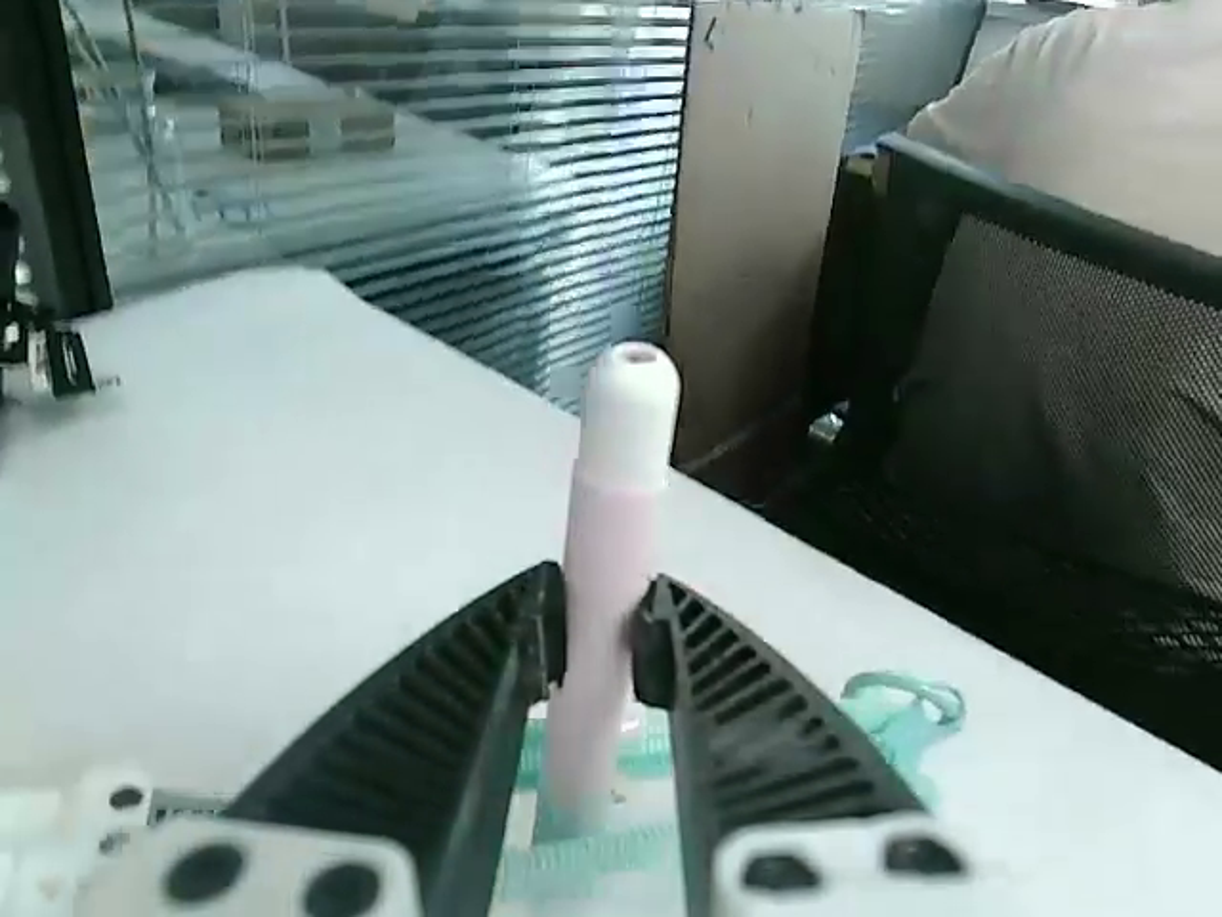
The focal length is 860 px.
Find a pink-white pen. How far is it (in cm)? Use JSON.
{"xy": [631, 409], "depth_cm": 12.7}
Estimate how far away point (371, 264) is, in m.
0.866
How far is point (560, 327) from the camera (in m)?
1.131
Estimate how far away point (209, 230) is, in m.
0.723
